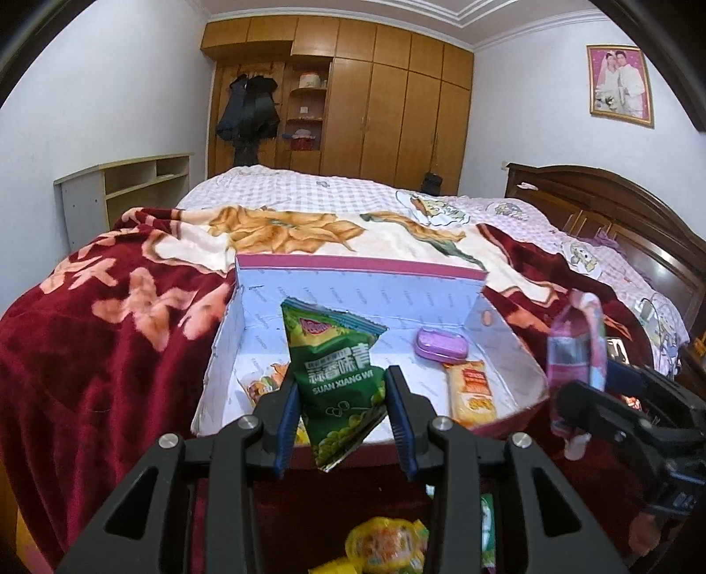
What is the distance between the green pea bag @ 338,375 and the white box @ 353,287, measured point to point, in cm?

Approximately 18.1 cm.

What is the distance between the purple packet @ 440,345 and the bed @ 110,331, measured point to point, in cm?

Approximately 36.7 cm.

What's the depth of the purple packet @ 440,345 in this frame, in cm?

Approximately 26.2 cm.

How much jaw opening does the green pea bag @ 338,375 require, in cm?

Approximately 3.5 cm.

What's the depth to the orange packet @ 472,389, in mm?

Approximately 211 mm.

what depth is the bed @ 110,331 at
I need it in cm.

Approximately 22.4 cm.

